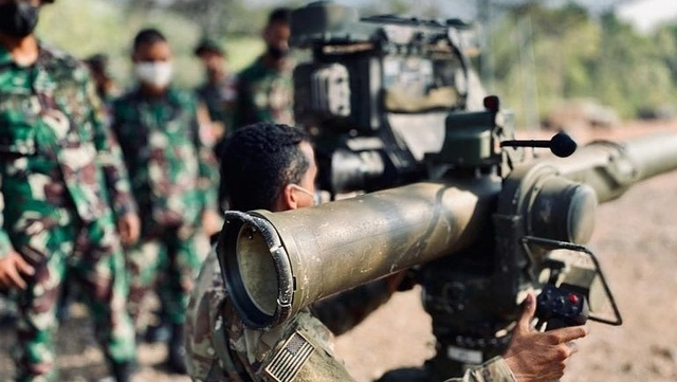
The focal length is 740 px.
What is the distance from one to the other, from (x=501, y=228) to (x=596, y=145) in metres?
0.85

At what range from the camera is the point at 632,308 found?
4789 millimetres

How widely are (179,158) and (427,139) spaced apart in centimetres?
238

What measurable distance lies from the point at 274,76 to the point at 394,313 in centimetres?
192

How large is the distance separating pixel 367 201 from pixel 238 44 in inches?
954

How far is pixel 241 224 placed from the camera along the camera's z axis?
160cm

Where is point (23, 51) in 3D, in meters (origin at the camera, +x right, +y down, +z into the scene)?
(-1.35, -0.60, 3.18)

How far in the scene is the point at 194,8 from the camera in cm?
2652

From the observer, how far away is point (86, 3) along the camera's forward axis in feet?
70.9

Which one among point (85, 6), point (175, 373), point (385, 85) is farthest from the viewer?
point (85, 6)

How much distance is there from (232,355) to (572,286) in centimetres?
94

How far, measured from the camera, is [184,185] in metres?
4.60

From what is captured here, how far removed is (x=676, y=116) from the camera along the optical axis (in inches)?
912

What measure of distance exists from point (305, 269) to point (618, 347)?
3.20 meters

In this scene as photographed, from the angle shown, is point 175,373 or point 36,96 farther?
point 175,373

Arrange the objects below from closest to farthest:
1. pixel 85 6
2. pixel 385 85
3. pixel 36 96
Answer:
pixel 385 85 → pixel 36 96 → pixel 85 6

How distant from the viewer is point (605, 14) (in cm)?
2722

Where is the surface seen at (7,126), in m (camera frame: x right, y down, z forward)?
(-1.38, -0.27, 3.09)

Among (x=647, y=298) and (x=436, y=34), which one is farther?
(x=647, y=298)

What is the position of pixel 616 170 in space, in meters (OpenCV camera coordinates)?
(0.99, -0.07, 2.63)

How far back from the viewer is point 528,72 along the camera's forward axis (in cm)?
2127

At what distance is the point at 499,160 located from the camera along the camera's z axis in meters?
2.14
